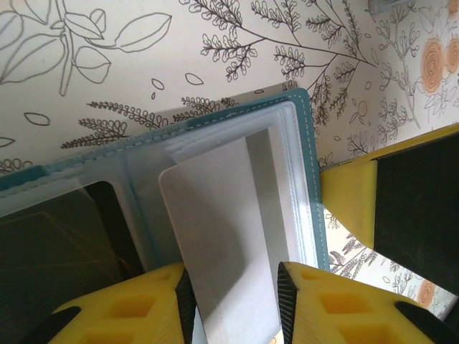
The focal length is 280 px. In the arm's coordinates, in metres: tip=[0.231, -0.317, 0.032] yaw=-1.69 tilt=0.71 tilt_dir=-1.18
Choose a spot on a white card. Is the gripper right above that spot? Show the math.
White card: pixel (222, 215)
Going straight down, the gripper lands at: (223, 266)
Error right in the picture: about 0.000 m
Error up in the picture: about 0.019 m
Picture right, in the arm's axes = (cos(yaw), sin(yaw)) = (cos(-1.69), sin(-1.69)) = (-0.119, -0.993)
Picture up, in the arm's axes = (-sin(yaw), cos(yaw)) = (0.993, -0.119)
Move = error right * picture right + error up * picture up = 0.000 * (-0.119, -0.993) + 0.019 * (0.993, -0.119) = (0.019, -0.002) m
New position = tip + move = (0.231, -0.317) + (0.019, -0.002) = (0.250, -0.319) m
Distance to move = sqrt(0.019^2 + (-0.002)^2) = 0.019 m
Lined up (within 0.02 m)? 0.019 < 0.02, so yes
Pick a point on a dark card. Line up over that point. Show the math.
Dark card: pixel (72, 244)
Going straight down, the gripper lands at: (223, 266)
Error right in the picture: about -0.046 m
Error up in the picture: about 0.018 m
Picture right, in the arm's axes = (cos(yaw), sin(yaw)) = (cos(-1.69), sin(-1.69)) = (-0.119, -0.993)
Picture up, in the arm's axes = (-sin(yaw), cos(yaw)) = (0.993, -0.119)
Move = error right * picture right + error up * picture up = -0.046 * (-0.119, -0.993) + 0.018 * (0.993, -0.119) = (0.023, 0.044) m
New position = tip + move = (0.231, -0.317) + (0.023, 0.044) = (0.254, -0.273) m
Distance to move = sqrt(0.023^2 + 0.044^2) = 0.050 m
Lined up before the move (within 0.02 m)? 0.050 >= 0.02, so no
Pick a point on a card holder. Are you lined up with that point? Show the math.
Card holder: pixel (312, 179)
Going straight down, the gripper lands at: (223, 266)
Error right in the picture: about 0.053 m
Error up in the picture: about 0.026 m
Picture right, in the arm's axes = (cos(yaw), sin(yaw)) = (cos(-1.69), sin(-1.69)) = (-0.119, -0.993)
Picture up, in the arm's axes = (-sin(yaw), cos(yaw)) = (0.993, -0.119)
Move = error right * picture right + error up * picture up = 0.053 * (-0.119, -0.993) + 0.026 * (0.993, -0.119) = (0.020, -0.056) m
New position = tip + move = (0.231, -0.317) + (0.020, -0.056) = (0.251, -0.373) m
Distance to move = sqrt(0.020^2 + (-0.056)^2) = 0.059 m
Lined up (within 0.02 m)? 0.059 >= 0.02, so no
